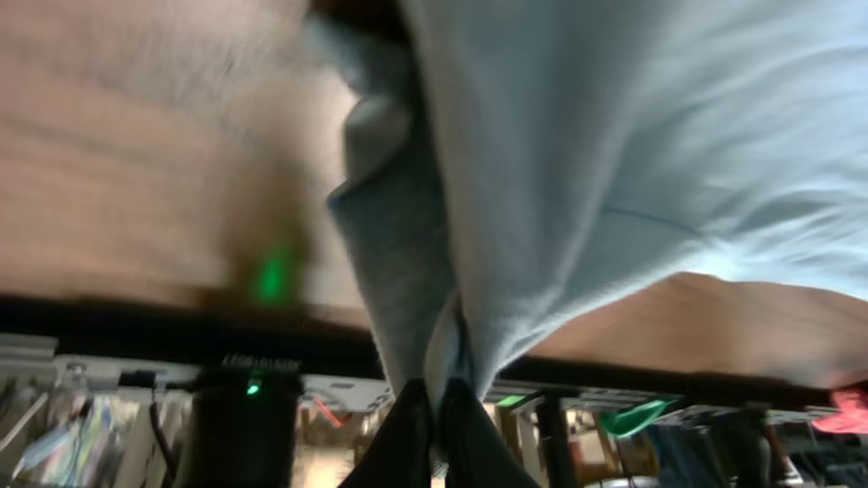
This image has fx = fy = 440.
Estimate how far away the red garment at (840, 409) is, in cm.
54.5
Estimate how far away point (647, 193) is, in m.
0.198
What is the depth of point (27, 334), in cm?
22.9
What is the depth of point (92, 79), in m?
0.134
